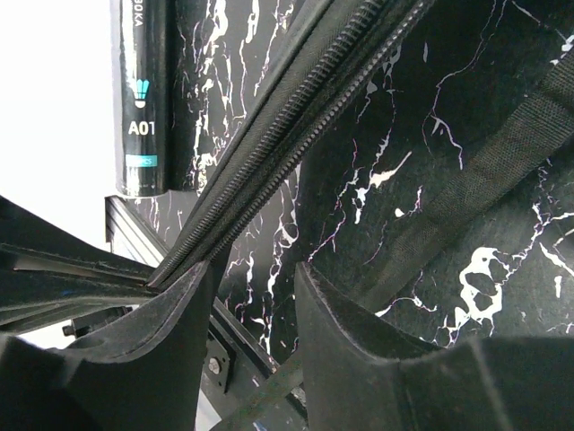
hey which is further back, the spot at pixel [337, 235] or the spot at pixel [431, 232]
Seen from the camera, of the spot at pixel [337, 235] and the spot at pixel [431, 232] the further one is the spot at pixel [337, 235].
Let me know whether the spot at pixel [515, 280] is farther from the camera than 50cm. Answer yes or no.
No
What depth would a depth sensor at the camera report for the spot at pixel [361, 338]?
Along the camera's viewing axis, the spot at pixel [361, 338] is 7.6cm out.
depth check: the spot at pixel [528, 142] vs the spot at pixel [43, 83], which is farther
For the spot at pixel [528, 142] versus the spot at pixel [43, 83], the deeper object is the spot at pixel [43, 83].
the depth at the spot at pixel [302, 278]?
In camera coordinates, the spot at pixel [302, 278] has a depth of 12.2cm.
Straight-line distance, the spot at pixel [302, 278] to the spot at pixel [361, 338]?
The direct distance between the spot at pixel [302, 278] and the spot at pixel [361, 338] works out to 4.7cm.
